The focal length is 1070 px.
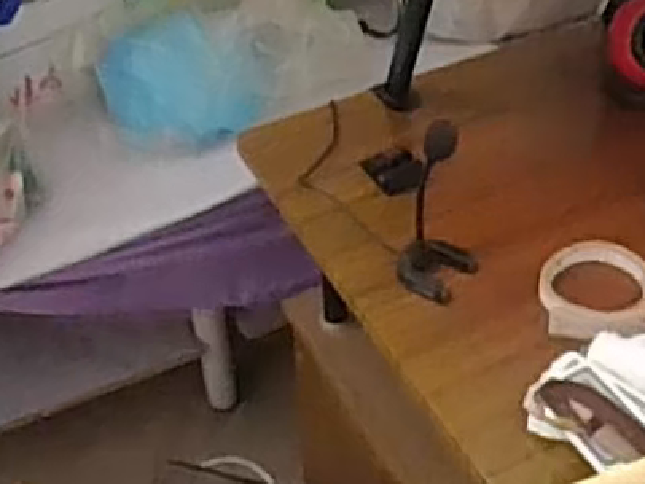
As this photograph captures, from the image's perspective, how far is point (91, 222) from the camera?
1310 millimetres

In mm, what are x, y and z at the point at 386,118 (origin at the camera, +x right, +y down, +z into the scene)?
(64, -125, 1078)

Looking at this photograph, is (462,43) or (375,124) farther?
(462,43)

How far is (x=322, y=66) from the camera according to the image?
4.340 ft

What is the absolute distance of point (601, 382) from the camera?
31.14 inches

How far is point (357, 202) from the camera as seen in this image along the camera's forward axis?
1010 mm

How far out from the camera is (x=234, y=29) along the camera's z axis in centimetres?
128.5

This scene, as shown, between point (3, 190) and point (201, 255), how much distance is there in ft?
0.948

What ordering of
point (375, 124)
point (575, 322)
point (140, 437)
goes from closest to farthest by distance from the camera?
point (575, 322)
point (375, 124)
point (140, 437)

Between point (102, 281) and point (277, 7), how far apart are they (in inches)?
15.83

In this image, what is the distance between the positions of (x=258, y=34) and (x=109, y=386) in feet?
2.110

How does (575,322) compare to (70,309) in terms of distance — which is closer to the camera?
(575,322)

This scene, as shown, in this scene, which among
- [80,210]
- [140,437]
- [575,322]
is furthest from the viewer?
[140,437]

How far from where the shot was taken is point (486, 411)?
31.69 inches

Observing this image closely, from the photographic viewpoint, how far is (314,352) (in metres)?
1.132

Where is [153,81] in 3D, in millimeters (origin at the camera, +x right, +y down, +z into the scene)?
(-205, -195, 1296)

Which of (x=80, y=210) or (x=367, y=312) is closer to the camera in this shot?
(x=367, y=312)

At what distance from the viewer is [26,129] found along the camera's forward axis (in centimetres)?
136.4

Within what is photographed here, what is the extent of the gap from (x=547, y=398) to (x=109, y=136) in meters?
0.783

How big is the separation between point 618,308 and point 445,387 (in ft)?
0.531

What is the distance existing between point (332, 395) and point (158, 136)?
396mm

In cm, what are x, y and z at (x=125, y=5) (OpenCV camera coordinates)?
(-25.5, -30.5, 137.3)

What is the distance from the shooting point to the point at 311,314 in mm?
1136
